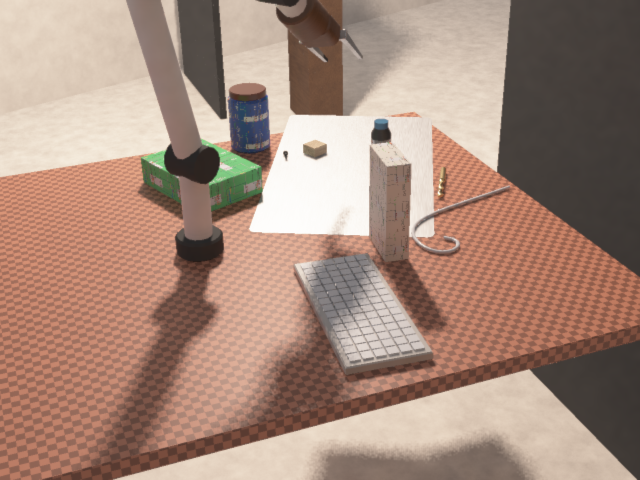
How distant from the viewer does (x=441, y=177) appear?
1.807 meters

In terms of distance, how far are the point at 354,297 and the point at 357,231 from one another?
244mm

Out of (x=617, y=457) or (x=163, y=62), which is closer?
(x=163, y=62)

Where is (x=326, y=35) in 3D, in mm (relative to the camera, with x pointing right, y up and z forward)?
(12, 368, 1635)

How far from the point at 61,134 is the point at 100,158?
0.349 metres

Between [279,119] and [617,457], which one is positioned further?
[279,119]

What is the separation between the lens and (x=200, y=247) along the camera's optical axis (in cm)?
153.5

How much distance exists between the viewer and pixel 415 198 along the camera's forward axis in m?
1.751

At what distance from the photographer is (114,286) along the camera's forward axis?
148.7 centimetres

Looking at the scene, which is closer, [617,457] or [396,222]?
[396,222]

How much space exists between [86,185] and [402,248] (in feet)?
2.267

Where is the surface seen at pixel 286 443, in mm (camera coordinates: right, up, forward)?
(-79, -481, 2149)

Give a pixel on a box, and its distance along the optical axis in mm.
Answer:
[389,201], 1484 mm

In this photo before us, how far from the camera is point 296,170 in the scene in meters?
1.877

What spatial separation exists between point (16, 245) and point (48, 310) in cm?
24.3

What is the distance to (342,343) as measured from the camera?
1.304 metres

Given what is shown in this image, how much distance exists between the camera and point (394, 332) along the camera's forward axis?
132.6 cm

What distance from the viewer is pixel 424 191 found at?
1.778m
